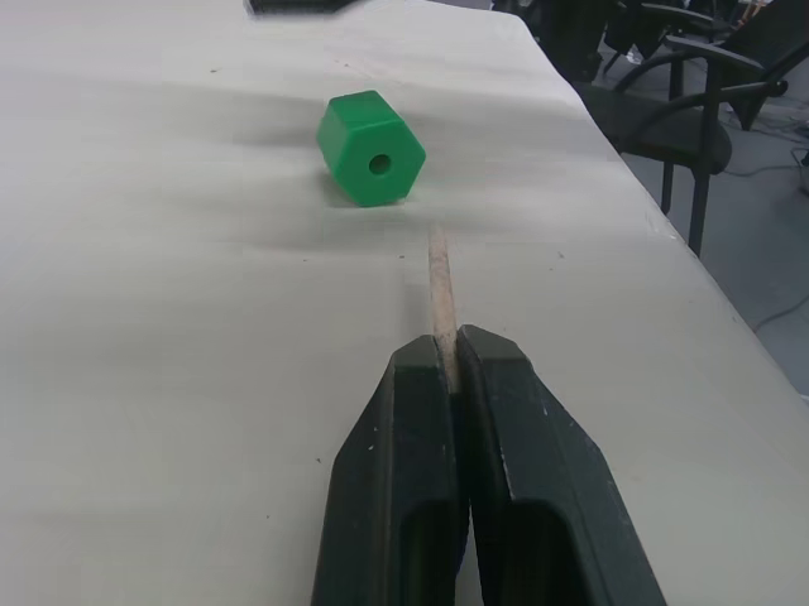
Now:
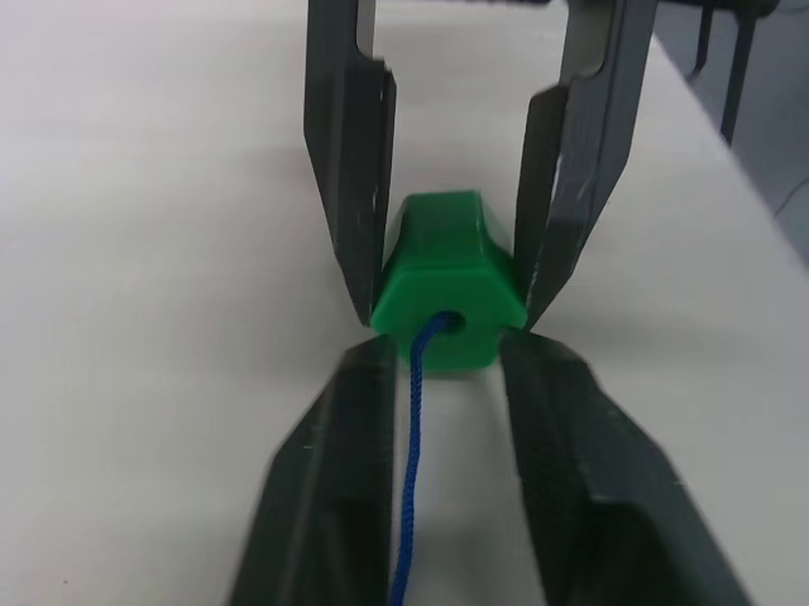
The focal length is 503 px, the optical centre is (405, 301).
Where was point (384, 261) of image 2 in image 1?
moved
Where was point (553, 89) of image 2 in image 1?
moved
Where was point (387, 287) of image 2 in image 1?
moved
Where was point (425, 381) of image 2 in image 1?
moved
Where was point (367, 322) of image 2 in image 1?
moved
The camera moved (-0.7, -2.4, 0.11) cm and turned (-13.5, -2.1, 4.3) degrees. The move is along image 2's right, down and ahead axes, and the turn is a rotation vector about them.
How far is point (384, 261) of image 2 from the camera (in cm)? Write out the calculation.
Same point in image 1: it moved, so can't triangulate
Depth ≈ 10.0 cm
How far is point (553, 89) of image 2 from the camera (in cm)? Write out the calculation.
Same point in image 1: it moved, so can't triangulate
Depth ≈ 8.5 cm
